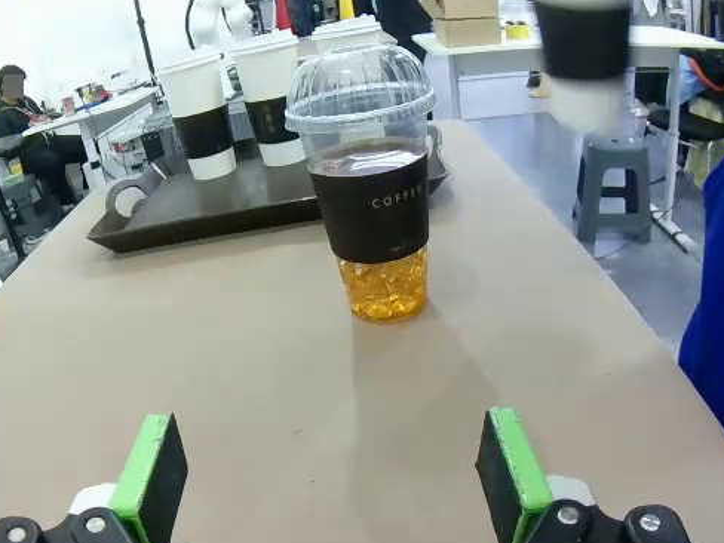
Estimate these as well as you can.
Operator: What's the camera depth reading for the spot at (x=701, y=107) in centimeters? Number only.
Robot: 228.5
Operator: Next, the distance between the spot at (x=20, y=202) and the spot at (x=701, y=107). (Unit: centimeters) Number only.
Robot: 412.1
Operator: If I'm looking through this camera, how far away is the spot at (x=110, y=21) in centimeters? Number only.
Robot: 219.0
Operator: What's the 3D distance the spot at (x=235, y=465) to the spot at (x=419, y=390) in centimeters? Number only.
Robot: 11.1
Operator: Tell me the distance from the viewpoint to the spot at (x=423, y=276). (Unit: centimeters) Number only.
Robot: 36.1
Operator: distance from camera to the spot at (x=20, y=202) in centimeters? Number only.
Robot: 308.2
